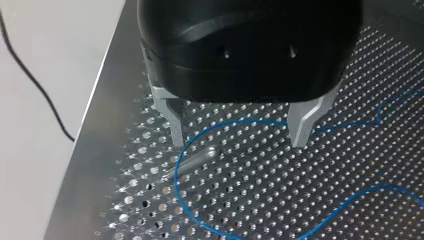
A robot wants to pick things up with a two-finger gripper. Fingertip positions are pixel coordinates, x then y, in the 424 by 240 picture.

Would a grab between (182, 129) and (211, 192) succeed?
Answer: Yes

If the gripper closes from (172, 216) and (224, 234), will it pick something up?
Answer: No

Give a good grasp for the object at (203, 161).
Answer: [[189, 142], [207, 178]]

